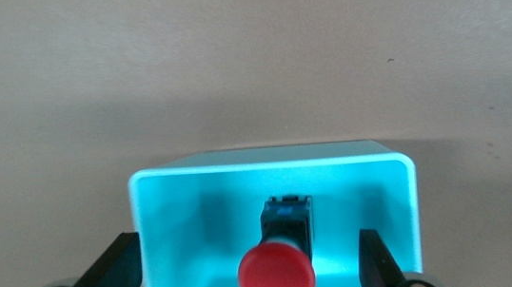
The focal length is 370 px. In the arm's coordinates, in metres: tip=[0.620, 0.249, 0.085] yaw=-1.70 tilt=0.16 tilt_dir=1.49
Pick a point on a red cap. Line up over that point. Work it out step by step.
Red cap: at (277, 280)
Where the gripper would land: (281, 178)
Error right in the picture ≈ 0.010 m
Error up in the picture ≈ -0.027 m
Picture right, in the arm's axes = (cos(yaw), sin(yaw)) = (cos(-1.70), sin(-1.70)) = (-0.129, -0.992)
Picture up, in the arm's axes = (-sin(yaw), cos(yaw)) = (0.992, -0.129)
Move = error right × picture right + error up × picture up = 0.010 × (-0.129, -0.992) + (-0.027) × (0.992, -0.129) = (-0.028, -0.006) m
New position = tip + move = (0.620, 0.249) + (-0.028, -0.006) = (0.592, 0.243) m
Distance to move = √((-0.028)² + (-0.006)²) = 0.029 m
Lined up before the move (within 0.02 m)? 0.029 ≥ 0.02, so no
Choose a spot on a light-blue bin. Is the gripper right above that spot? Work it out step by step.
Light-blue bin: at (197, 204)
Where the gripper would land: (281, 178)
Error right in the picture ≈ -0.058 m
Error up in the picture ≈ -0.019 m
Picture right, in the arm's axes = (cos(yaw), sin(yaw)) = (cos(-1.70), sin(-1.70)) = (-0.129, -0.992)
Picture up, in the arm's axes = (-sin(yaw), cos(yaw)) = (0.992, -0.129)
Move = error right × picture right + error up × picture up = -0.058 × (-0.129, -0.992) + (-0.019) × (0.992, -0.129) = (-0.011, 0.060) m
New position = tip + move = (0.620, 0.249) + (-0.011, 0.060) = (0.609, 0.309) m
Distance to move = √((-0.011)² + 0.060²) = 0.061 m
Lined up (within 0.02 m)? 0.061 ≥ 0.02, so no
